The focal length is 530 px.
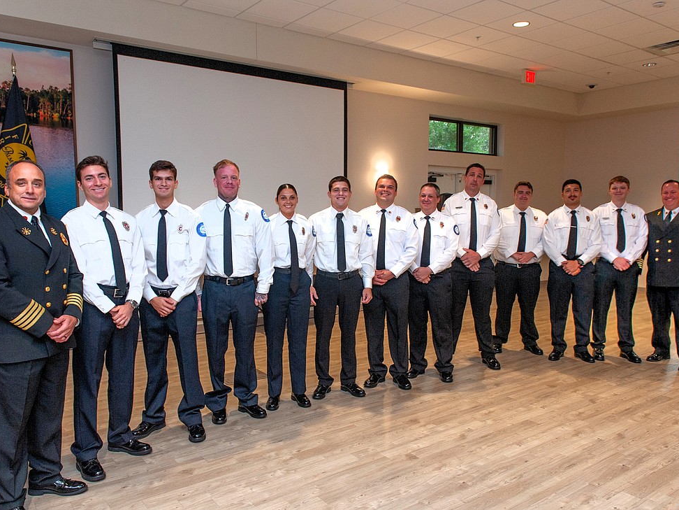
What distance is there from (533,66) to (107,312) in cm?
781

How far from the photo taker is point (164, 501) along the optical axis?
109 inches

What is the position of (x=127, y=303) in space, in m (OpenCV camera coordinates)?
(-1.27, 0.29, 3.15)

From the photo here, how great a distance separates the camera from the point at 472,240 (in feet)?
16.7

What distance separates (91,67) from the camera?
20.1ft

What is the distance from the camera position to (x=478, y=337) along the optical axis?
17.2 feet

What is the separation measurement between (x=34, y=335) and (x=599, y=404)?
3959 millimetres

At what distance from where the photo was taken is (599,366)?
5182 mm

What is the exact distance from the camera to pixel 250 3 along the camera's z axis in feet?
19.5

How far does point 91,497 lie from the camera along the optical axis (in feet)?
9.24

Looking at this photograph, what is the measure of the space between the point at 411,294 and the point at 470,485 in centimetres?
201

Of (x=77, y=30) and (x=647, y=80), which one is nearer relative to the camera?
(x=77, y=30)

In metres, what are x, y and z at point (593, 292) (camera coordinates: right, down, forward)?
(2.62, 0.39, 5.41)

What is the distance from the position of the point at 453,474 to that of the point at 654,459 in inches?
50.9

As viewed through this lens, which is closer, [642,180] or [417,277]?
[417,277]

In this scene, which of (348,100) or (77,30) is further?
(348,100)

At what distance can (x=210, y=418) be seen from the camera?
12.9 feet

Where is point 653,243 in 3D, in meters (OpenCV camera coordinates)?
(3.16, -0.12, 5.28)

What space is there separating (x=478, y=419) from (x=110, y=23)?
5.35 m

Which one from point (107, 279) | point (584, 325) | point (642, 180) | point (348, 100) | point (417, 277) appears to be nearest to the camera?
point (107, 279)

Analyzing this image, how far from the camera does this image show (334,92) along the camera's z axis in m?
7.79

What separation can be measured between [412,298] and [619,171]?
8.15 meters

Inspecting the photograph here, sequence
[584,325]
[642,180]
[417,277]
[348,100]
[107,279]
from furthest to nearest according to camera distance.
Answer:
[642,180] → [348,100] → [584,325] → [417,277] → [107,279]
